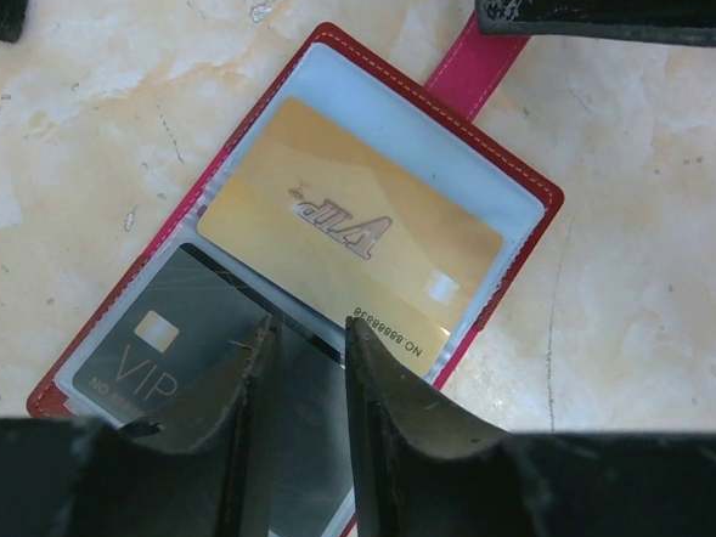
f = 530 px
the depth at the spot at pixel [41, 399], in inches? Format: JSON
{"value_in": 5.9}

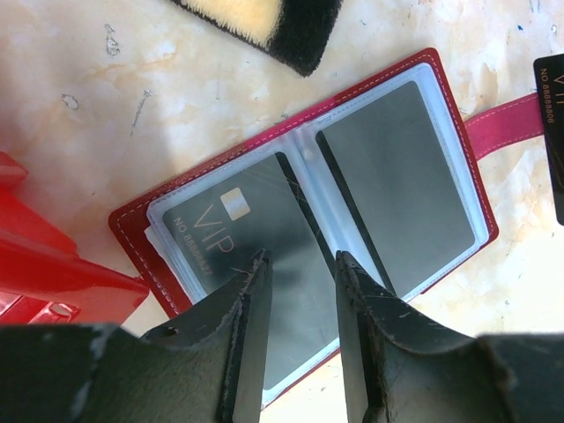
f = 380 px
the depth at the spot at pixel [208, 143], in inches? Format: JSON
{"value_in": 5.9}

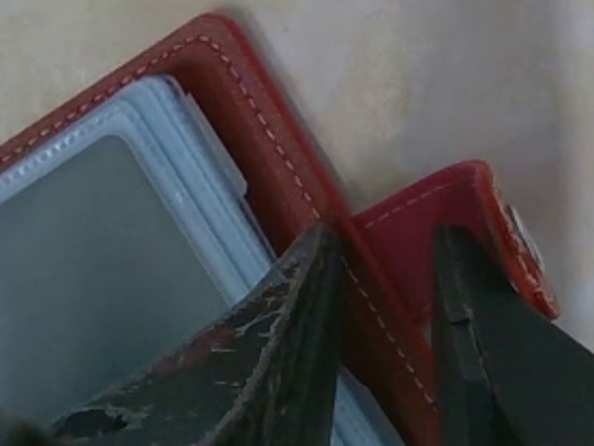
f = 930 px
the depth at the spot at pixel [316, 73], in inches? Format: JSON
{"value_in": 6.0}

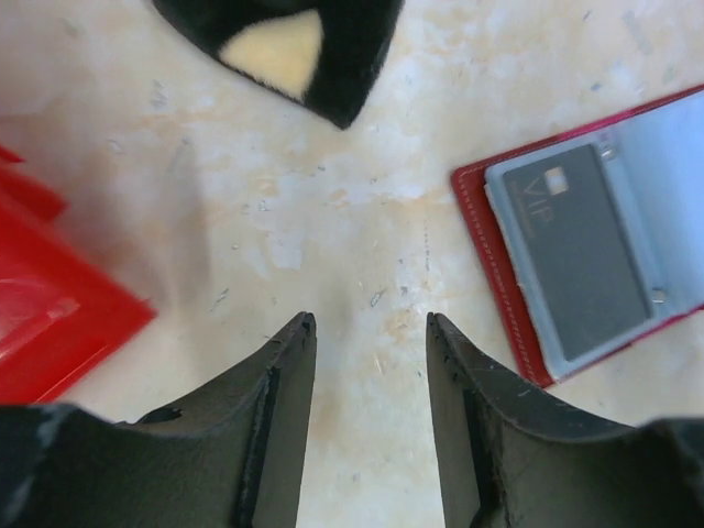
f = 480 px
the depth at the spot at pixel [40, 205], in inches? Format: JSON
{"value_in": 6.0}

